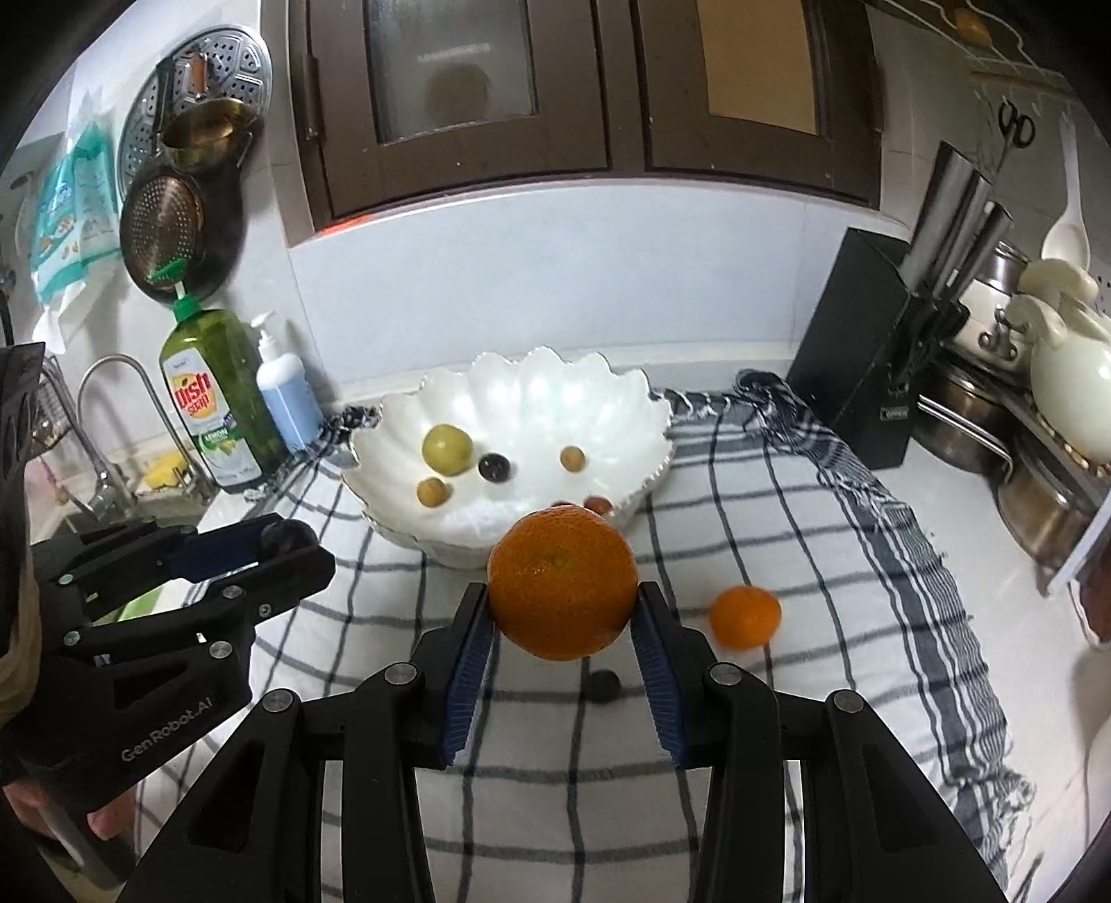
Operator: A helper must lay a rope straight from the camera to one object. Which requires the longest rope, the orange at <561, 575> or the green dish soap bottle at <210, 362>?
(A) the green dish soap bottle (B) the orange
Robot: A
Operator: Scrolling through this picture from its upper end, which of the green dish soap bottle at <210, 362> or the orange at <561, 575> do you come across first?
(A) the green dish soap bottle (B) the orange
Robot: A
